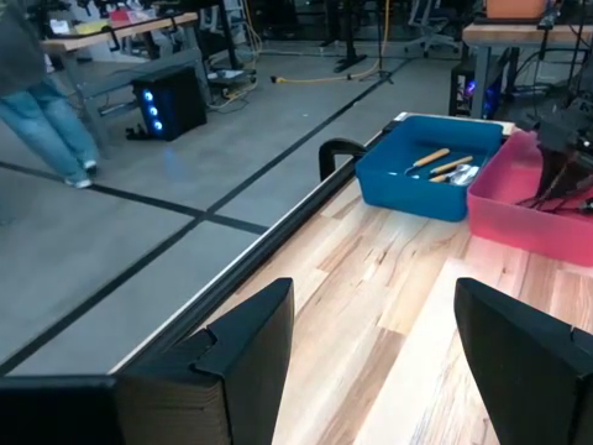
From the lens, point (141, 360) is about 0.44 metres away.
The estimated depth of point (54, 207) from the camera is 2.70 metres.
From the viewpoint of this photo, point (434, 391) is 0.36 metres away.
